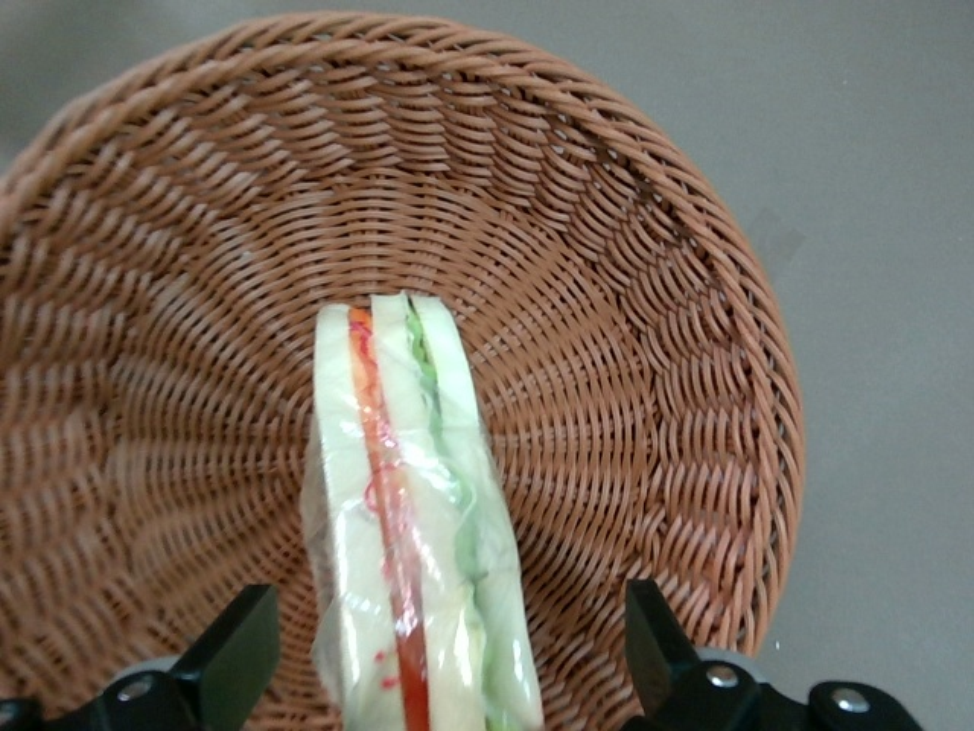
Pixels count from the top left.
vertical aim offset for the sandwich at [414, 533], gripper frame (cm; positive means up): 1.2
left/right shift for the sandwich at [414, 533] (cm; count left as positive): 0.8
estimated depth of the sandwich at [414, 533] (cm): 15.3
